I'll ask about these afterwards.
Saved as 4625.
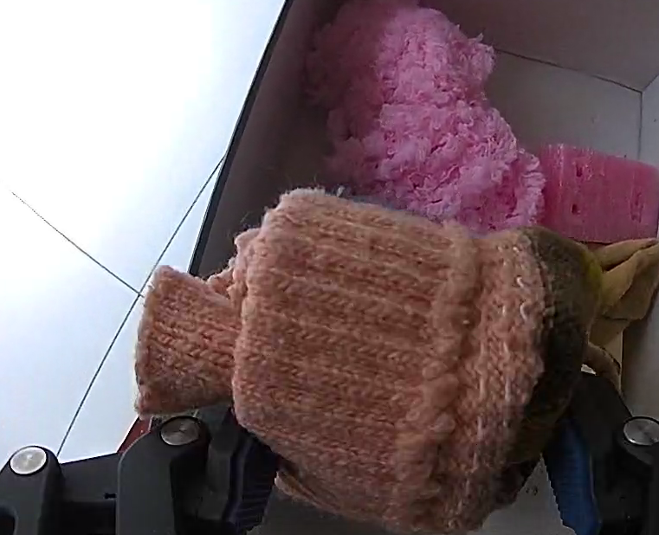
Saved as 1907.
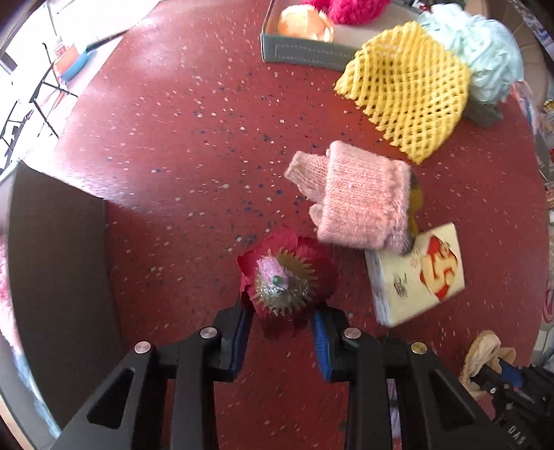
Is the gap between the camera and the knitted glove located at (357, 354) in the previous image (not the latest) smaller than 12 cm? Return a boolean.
True
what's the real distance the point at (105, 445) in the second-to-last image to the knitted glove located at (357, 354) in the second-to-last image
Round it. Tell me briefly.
About 88 cm.
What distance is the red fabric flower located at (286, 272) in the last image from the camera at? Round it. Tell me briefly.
About 8 cm from the camera.
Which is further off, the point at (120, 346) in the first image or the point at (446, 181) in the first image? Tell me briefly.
the point at (120, 346) in the first image
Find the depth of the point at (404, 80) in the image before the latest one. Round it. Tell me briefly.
Maybe 21 cm.
